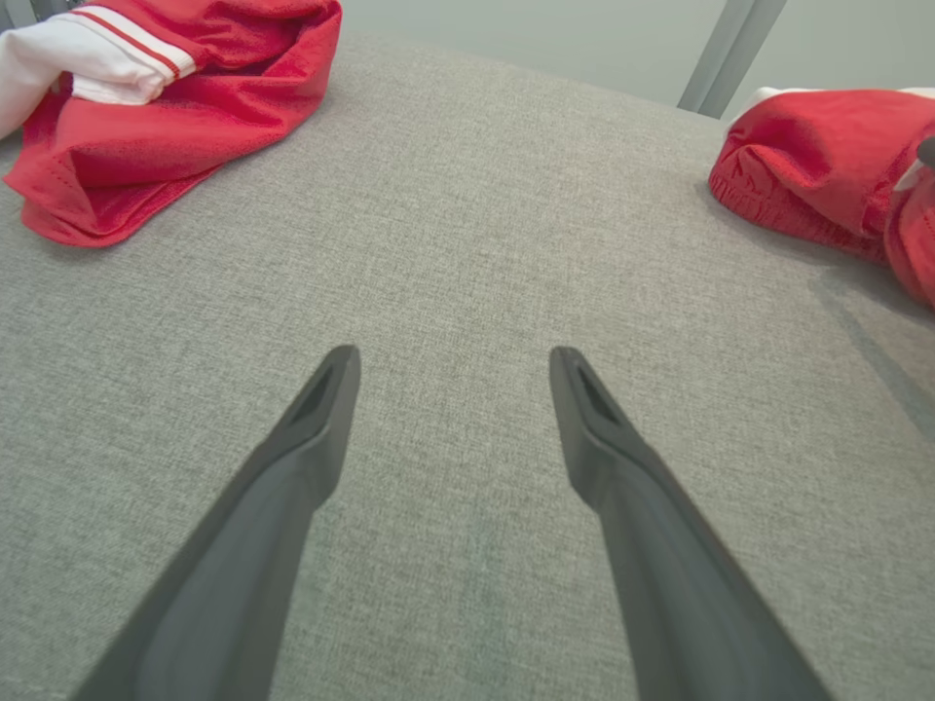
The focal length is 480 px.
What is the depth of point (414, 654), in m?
0.125
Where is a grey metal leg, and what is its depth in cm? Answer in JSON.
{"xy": [724, 59], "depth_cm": 61.9}
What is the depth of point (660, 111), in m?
0.366
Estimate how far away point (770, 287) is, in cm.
22.3
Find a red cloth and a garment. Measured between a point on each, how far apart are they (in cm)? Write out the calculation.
Red cloth: pixel (113, 162), depth ≈ 18.0 cm
Garment: pixel (818, 173), depth ≈ 21.6 cm
Difference across the image ≈ 30.3 cm
Depth difference = 21.6 - 18.0 = 3.6 cm
Distance = √(difference across the image² + depth difference²) = √(30.3² + 3.6²) = 30.5 cm
